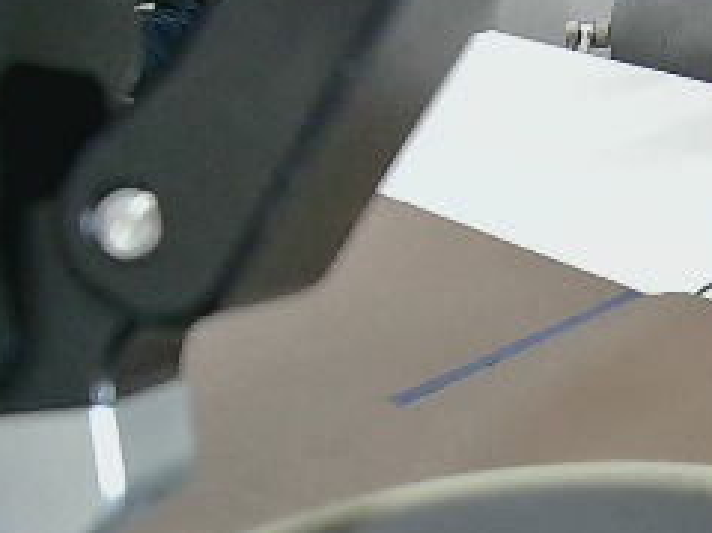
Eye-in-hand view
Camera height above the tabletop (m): 0.330
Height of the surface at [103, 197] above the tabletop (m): 0.294
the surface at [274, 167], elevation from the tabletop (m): 0.297
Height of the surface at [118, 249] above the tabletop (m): 0.290
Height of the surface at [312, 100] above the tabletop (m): 0.302
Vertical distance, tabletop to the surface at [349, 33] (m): 0.307
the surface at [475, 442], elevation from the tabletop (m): 0.000
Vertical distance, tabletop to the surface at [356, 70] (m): 0.304
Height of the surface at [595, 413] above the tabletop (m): 0.000
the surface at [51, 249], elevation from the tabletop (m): 0.289
